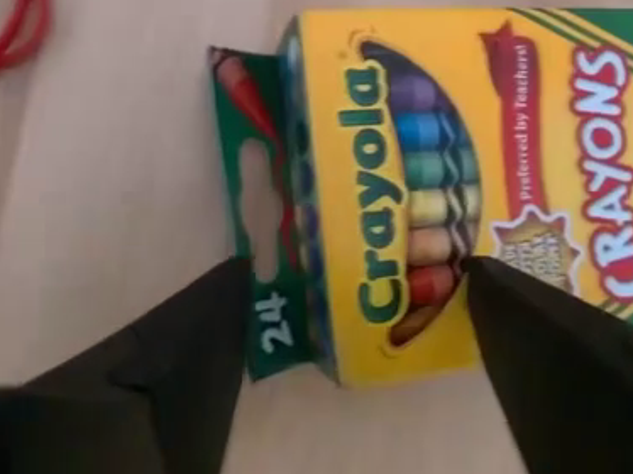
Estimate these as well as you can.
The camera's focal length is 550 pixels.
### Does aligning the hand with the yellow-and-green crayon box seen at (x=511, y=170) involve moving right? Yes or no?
yes

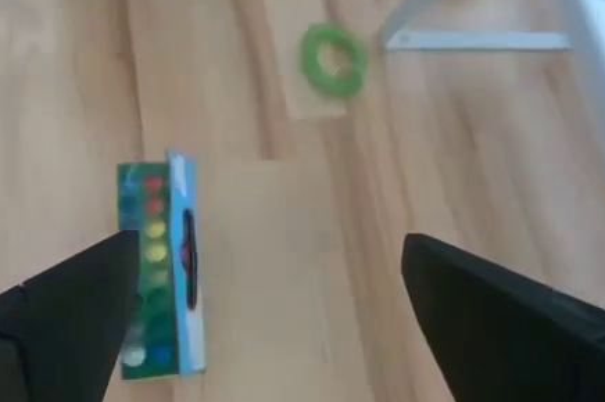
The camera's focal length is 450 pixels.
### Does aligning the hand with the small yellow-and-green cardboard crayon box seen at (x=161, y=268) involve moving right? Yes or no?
no

